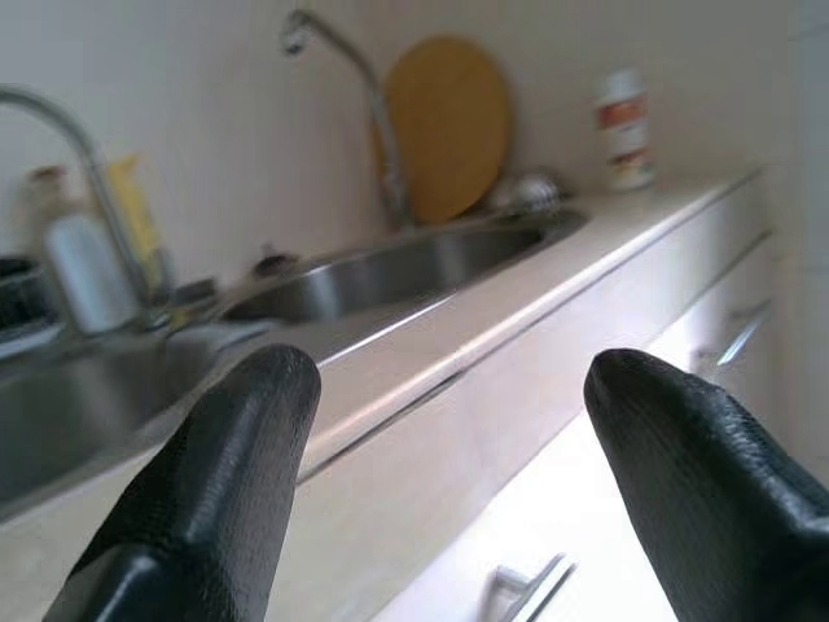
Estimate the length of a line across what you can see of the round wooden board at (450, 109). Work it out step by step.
True span ≈ 28.3 cm
Opposite edges: (434, 38), (472, 203)
Span in pixels = √((472 - 434)² + (203 - 38)²) = 169 px
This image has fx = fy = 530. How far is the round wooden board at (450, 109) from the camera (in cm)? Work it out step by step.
Distance from the camera = focal length · true span / span in pixels = 530 · 28.3 / 169 = 88.8 cm
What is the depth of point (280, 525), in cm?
8.2
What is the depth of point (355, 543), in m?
0.216
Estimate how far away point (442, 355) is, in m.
0.262
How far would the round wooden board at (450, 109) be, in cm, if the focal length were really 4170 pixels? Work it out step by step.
Distance from the camera = focal length · true span / span in pixels = 4170 · 28.3 / 169 = 698.3 cm
